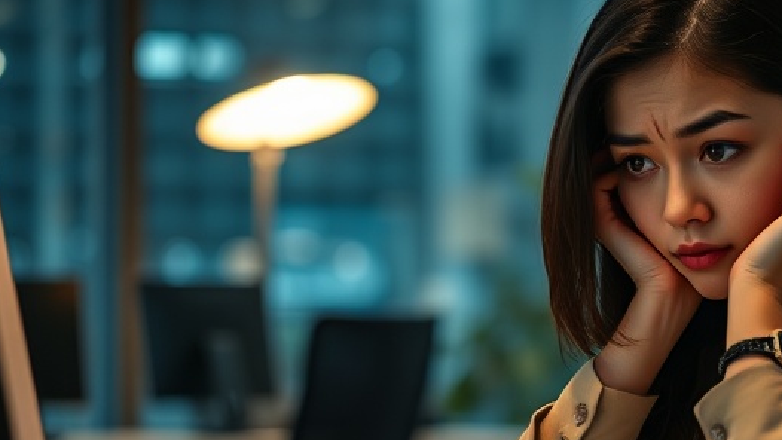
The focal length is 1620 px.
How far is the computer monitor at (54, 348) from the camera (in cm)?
398.0
